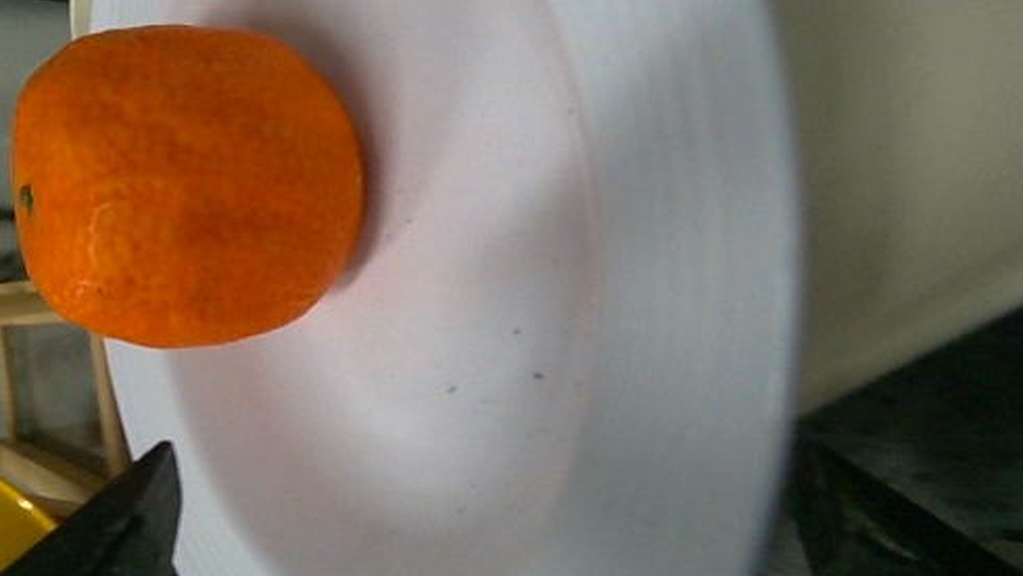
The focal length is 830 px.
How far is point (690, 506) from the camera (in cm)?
10.1
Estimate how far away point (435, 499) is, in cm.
17.4
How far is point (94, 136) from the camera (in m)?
0.150
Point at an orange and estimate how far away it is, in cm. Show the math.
Location: (188, 172)
Edge pixels: (13, 185), (362, 185)
Size in pixels = 362 - 13 = 349 px
Actual size: about 7.0 cm
Distance = focal length * actual size / size in pixels = 830 * 7.0 / 349 = 16.6 cm
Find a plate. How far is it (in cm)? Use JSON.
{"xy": [481, 487], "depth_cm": 16.3}
